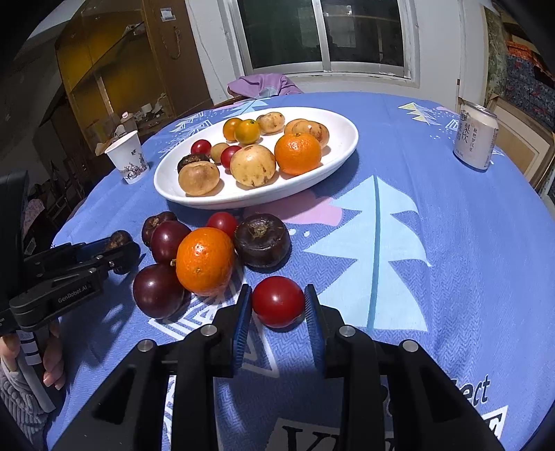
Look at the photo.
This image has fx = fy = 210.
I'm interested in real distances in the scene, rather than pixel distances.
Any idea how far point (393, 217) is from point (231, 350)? 16.1 centimeters
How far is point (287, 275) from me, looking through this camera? 14.7 centimeters
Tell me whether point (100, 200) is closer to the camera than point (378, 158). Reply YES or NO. NO
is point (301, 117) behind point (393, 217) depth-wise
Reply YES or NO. YES
